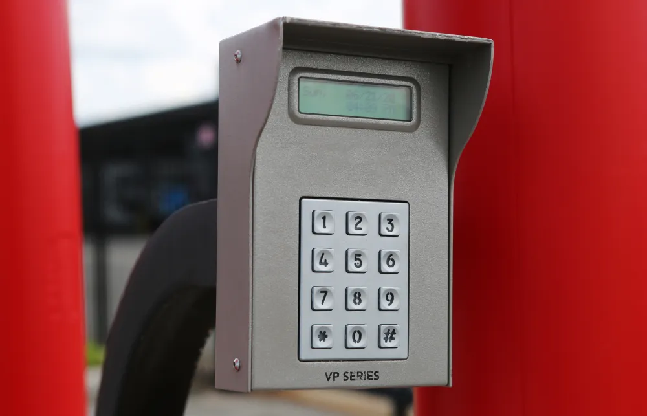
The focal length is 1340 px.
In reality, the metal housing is 14 cm wide.
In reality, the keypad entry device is 6 cm wide.
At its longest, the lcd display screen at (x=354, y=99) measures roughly 7 cm.
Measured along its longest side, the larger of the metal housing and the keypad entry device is the metal housing.
